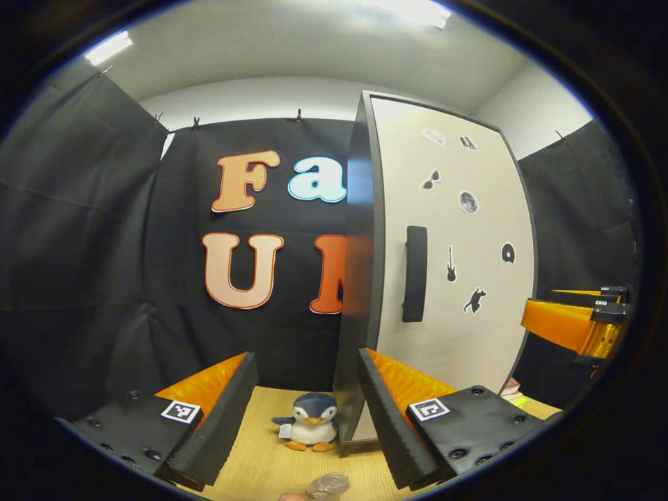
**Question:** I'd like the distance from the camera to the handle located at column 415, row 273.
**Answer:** I'd say 0.294 m.

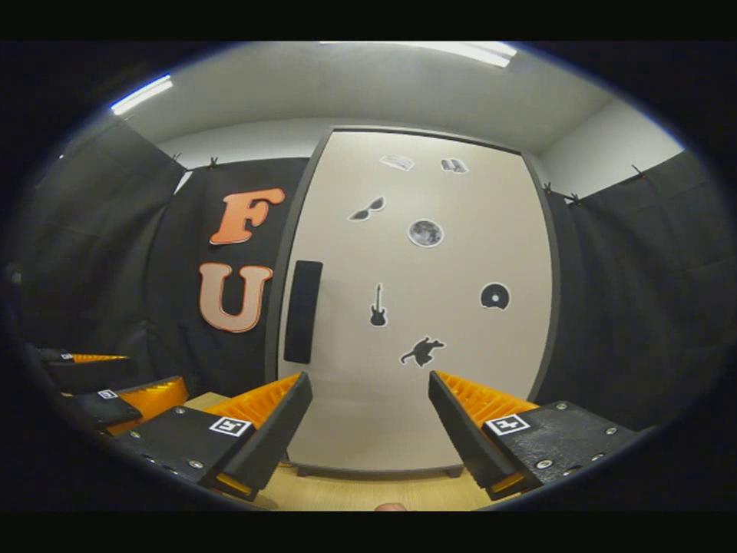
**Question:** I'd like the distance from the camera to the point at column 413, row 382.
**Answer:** I'd say 0.267 m.

